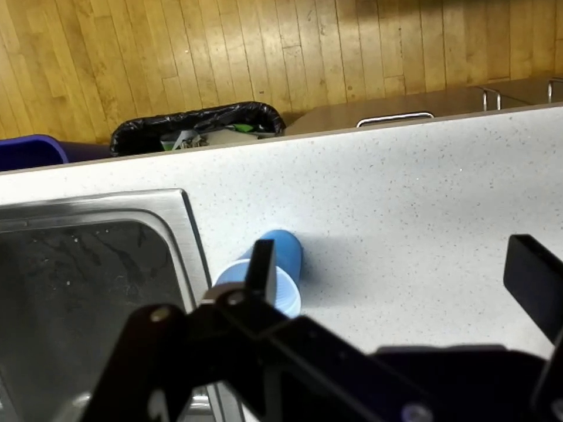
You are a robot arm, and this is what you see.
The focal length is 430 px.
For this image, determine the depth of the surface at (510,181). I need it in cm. 45.1 centimetres
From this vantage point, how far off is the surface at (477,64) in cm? 116.3 centimetres
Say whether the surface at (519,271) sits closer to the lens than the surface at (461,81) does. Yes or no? Yes
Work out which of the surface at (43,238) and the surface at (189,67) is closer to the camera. The surface at (43,238)
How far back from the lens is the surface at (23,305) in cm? 76.7 centimetres
